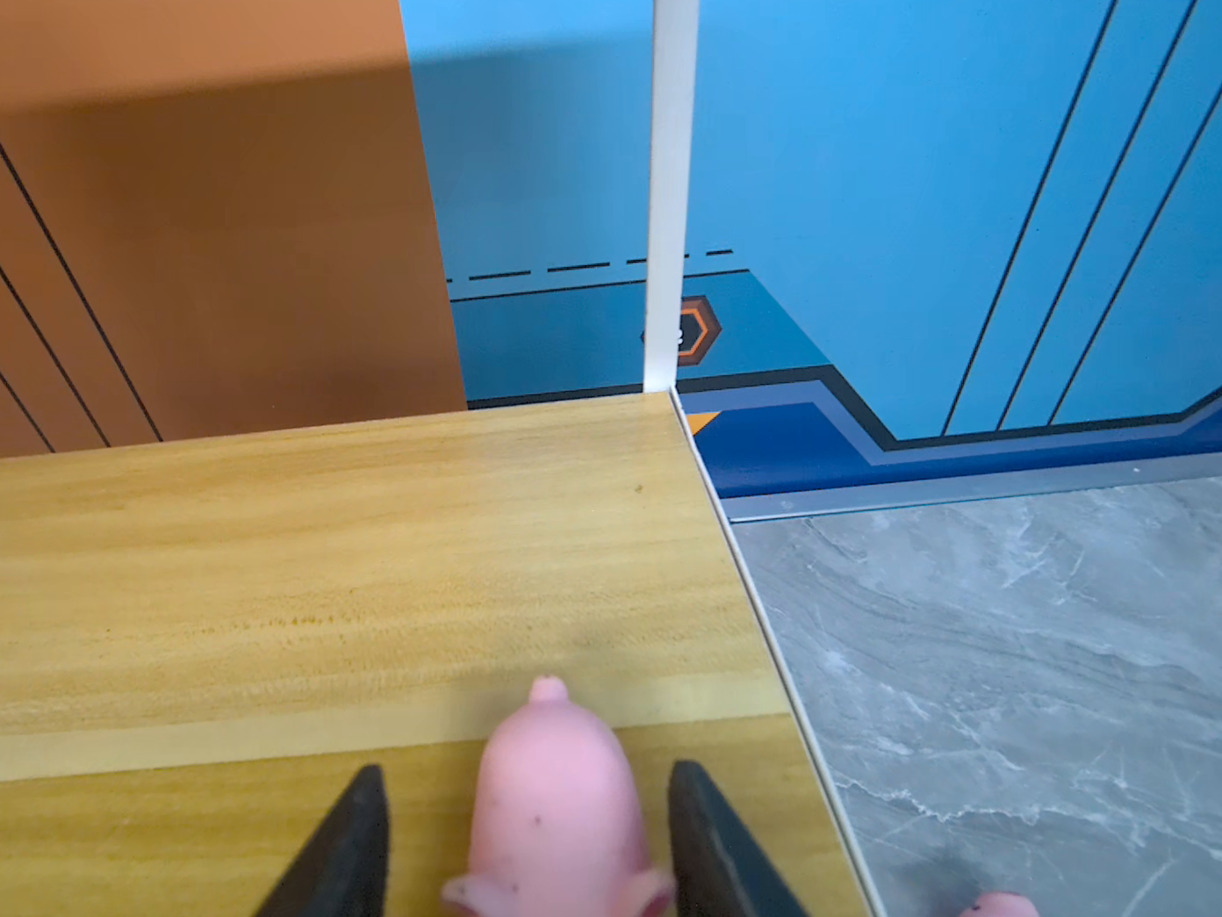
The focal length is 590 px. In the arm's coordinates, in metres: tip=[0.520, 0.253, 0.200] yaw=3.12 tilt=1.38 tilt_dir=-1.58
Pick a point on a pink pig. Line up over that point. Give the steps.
Pink pig: at (563, 898)
Where the gripper would land: (521, 791)
Error right in the picture ≈ 0.005 m
Error up in the picture ≈ -0.014 m
Picture right, in the arm's axes = (cos(yaw), sin(yaw)) = (cos(3.12), sin(3.12)) = (-1.000, 0.022)
Picture up, in the arm's axes = (-sin(yaw), cos(yaw)) = (-0.022, -1.000)
Move = error right · picture right + error up · picture up = 0.005 · (-1.000, 0.022) + (-0.014) · (-0.022, -1.000) = (-0.005, 0.014) m
Goal = tip + move = (0.520, 0.253) + (-0.005, 0.014) = (0.515, 0.267) m
Distance to move = √((-0.005)² + 0.014²) = 0.015 m
Already lined up (within 0.02 m)? 0.015 < 0.02, so yes
